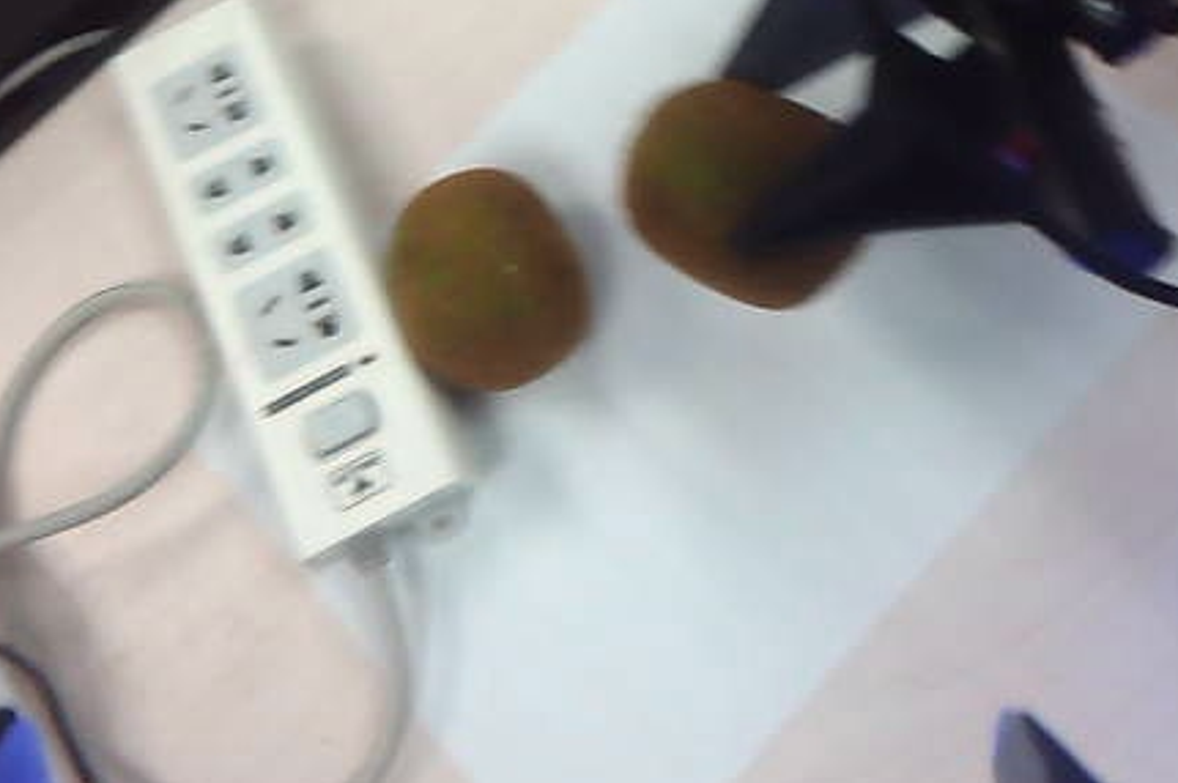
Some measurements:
Q1. Would turning the camera right swing it away from or toward the power strip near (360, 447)?
A1. Away from.

Q2. Which of the power strip or the kiwi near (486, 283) sits with a smaller gap to the image's upper border?
A2. The kiwi.

